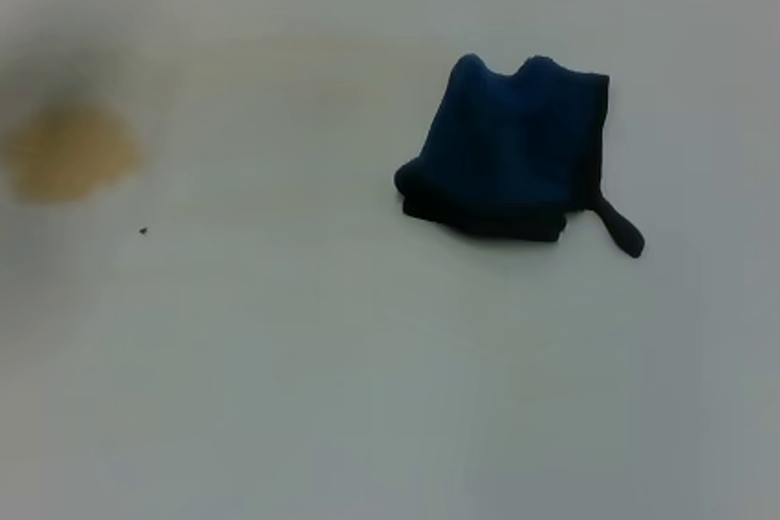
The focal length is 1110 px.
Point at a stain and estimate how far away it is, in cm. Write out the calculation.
Position in the image: (72, 151)
Opposite edges: (11, 182), (124, 122)
Span in the image = √((124 - 11)² + (182 - 122)²) = 128 px
Real span ≈ 7.1 cm
Distance = focal length × real span / span in the image = 1110 × 7.1 / 128 = 61.6 cm
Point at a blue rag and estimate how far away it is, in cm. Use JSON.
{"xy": [508, 163], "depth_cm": 60.2}
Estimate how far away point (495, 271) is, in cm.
58.0
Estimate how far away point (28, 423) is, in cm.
53.5
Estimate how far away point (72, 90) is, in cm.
65.1
